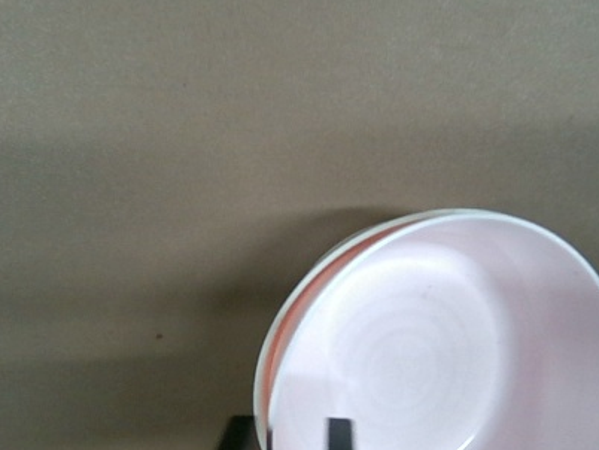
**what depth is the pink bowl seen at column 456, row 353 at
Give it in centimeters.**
20.9 centimeters

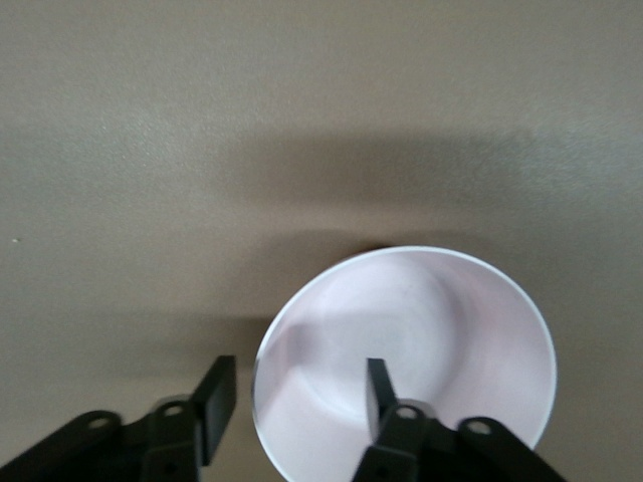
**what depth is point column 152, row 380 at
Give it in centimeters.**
19.1 centimeters

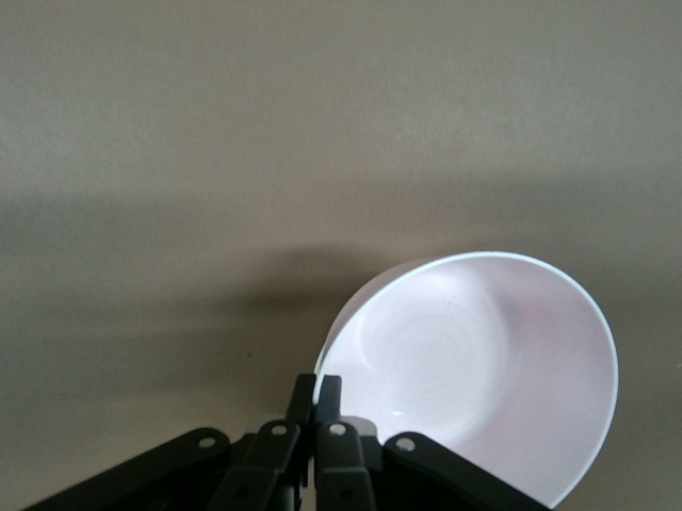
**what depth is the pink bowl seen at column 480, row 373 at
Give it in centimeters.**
20.9 centimeters

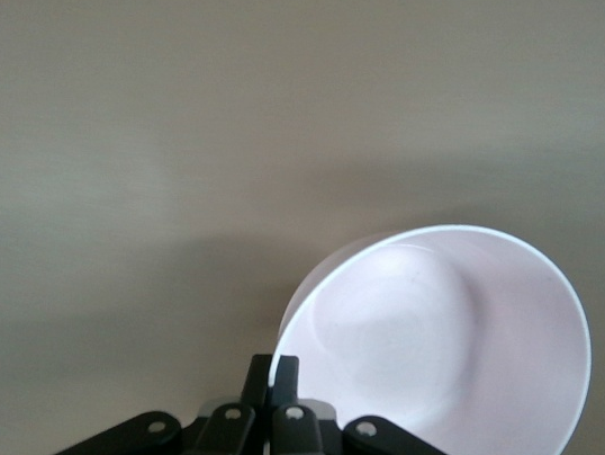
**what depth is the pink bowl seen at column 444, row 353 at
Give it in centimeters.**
23.6 centimeters

